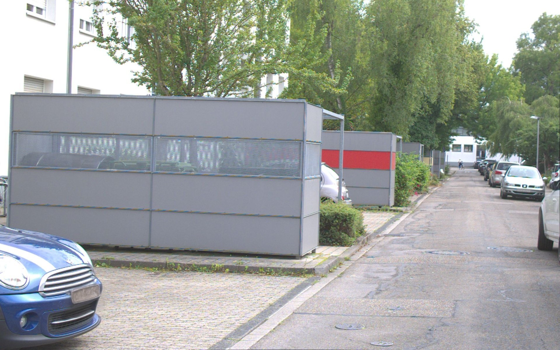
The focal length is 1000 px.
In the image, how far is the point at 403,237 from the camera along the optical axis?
2019 cm

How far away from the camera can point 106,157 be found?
14854mm

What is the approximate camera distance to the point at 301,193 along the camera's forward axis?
46.8 feet

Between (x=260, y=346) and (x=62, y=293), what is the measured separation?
1747 millimetres

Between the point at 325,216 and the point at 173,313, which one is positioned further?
the point at 325,216

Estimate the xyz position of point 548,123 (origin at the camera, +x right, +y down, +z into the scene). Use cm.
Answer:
(1892, -334, 6992)

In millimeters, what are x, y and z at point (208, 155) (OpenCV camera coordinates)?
(-1007, -238, 14522)

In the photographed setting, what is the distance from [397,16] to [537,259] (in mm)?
27907

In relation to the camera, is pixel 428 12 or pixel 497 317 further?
pixel 428 12

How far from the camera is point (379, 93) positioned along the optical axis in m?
49.1

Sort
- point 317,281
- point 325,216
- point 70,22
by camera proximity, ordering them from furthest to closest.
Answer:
point 70,22 → point 325,216 → point 317,281

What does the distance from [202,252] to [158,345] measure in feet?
22.2

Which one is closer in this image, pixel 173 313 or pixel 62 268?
pixel 62 268

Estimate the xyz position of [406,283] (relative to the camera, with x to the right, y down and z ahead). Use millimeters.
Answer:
(1610, 1395, 12560)

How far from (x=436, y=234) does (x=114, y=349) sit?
13.6 meters

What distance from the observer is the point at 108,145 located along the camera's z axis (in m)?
14.8

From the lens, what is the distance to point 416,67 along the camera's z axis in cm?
4602

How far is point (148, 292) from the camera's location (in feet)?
37.3

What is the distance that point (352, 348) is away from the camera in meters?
8.08

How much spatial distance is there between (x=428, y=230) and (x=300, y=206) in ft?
26.5

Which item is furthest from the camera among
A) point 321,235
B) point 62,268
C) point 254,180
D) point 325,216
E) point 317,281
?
point 325,216

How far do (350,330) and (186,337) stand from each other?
1533 mm

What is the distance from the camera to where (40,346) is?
23.5 feet
